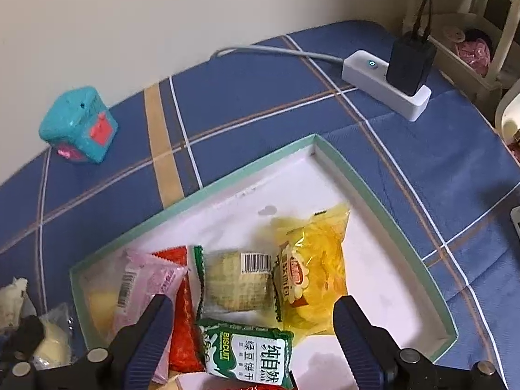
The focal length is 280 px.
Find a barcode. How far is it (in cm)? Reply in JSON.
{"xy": [251, 263], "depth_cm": 23.2}
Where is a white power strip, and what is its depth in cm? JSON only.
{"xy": [365, 71], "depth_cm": 29.8}
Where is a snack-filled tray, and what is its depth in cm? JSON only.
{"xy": [305, 178], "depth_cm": 28.1}
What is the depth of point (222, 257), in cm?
23.9
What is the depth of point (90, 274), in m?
0.27
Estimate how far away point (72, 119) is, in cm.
27.7
